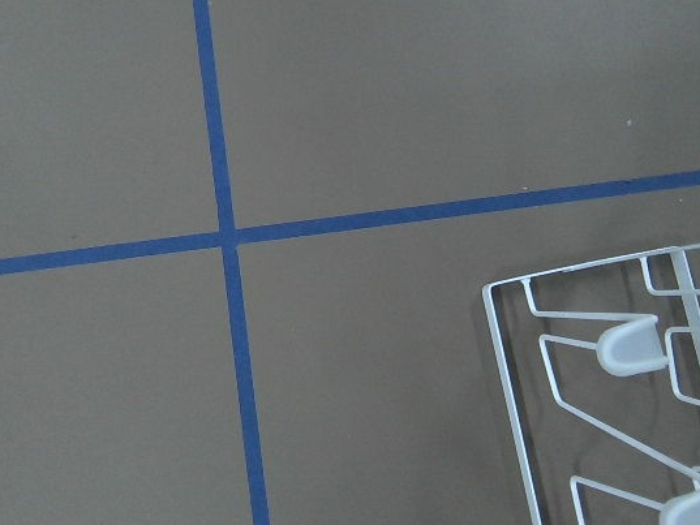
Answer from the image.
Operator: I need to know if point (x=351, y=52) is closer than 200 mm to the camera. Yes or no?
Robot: No
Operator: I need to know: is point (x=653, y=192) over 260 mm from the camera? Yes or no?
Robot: Yes
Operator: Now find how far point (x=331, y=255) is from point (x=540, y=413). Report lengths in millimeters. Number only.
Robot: 168
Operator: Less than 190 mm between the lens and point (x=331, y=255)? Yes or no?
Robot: No
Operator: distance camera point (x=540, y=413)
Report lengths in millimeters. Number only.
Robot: 392
